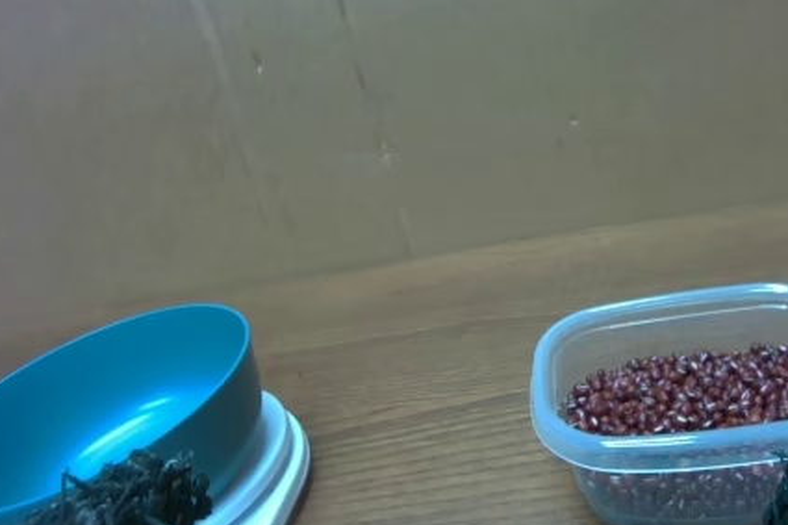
| side offset from the gripper to the scale @ (260, 481) | 12.4cm to the left |
| end effector approach distance the bowl @ (84, 412) | 22.9cm |
| gripper approach offset of the scale @ (260, 481) | 17.7cm |
| lateral correction for the bowl @ (84, 412) | 25.3cm to the left |
